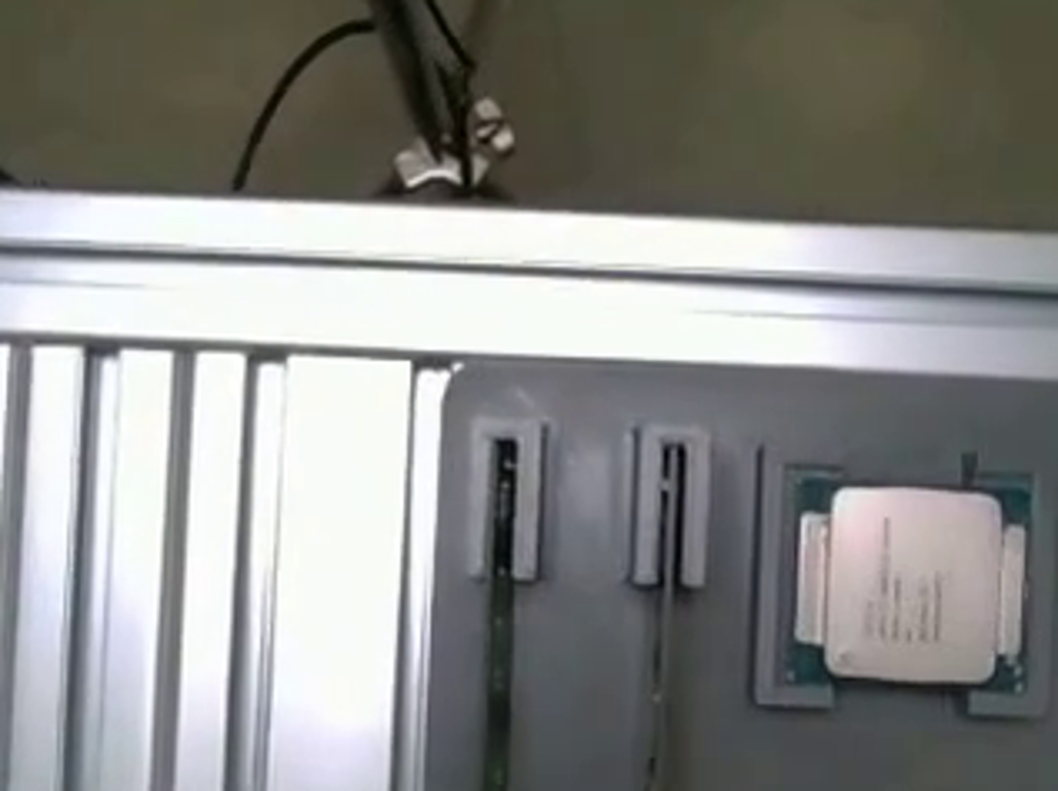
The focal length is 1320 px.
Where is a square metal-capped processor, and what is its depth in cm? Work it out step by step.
Location: (912, 552)
Edges: (910, 683), (918, 490)
Apparent size = sqrt((918 - 910)**2 + (683 - 490)**2) = 193 px
True size ~ 4.2 cm
Depth = focal length * true size / apparent size = 1320 * 4.2 / 193 = 28.7 cm
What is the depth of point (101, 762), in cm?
30.9
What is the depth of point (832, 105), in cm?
113.6
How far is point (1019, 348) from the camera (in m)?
0.30
